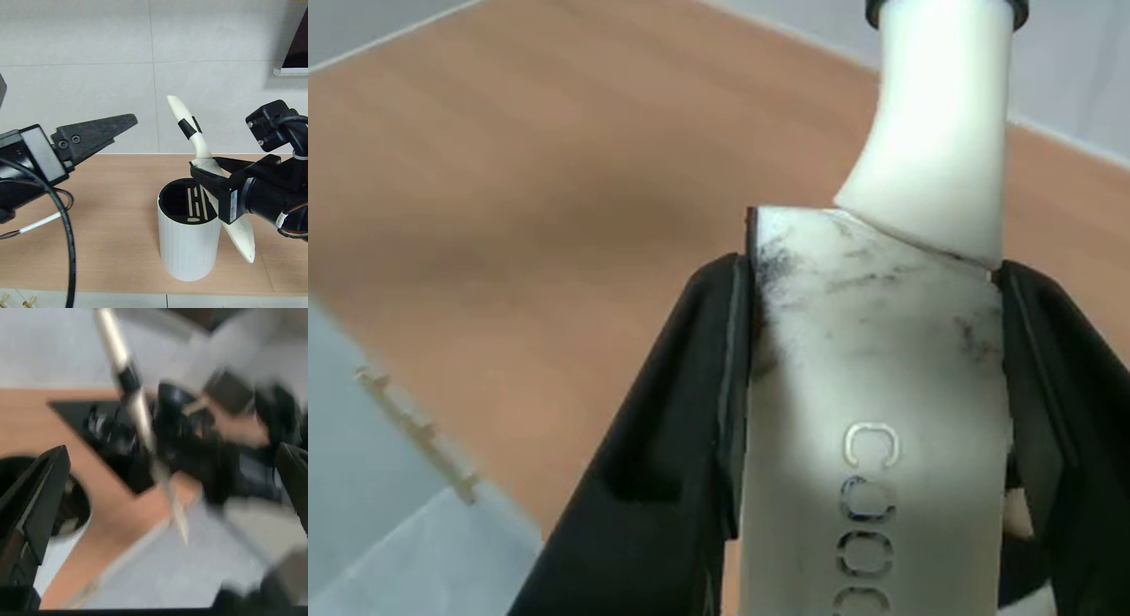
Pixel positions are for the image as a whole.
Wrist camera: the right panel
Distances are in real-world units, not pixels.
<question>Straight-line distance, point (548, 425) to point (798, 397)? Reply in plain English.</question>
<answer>Roughly 0.493m in a straight line.</answer>
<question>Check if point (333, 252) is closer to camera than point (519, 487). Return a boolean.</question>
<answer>False</answer>
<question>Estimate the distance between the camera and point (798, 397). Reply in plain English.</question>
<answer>0.112m, roughly.</answer>
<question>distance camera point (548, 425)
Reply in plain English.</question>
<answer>It's 0.579m away.</answer>
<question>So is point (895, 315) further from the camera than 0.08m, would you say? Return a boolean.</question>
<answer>True</answer>
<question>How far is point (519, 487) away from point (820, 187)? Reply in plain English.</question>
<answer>Approximately 0.398m.</answer>
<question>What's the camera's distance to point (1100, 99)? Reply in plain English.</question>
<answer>I'd say 0.690m.</answer>
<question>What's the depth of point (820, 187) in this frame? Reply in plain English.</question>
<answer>It's about 0.731m away.</answer>
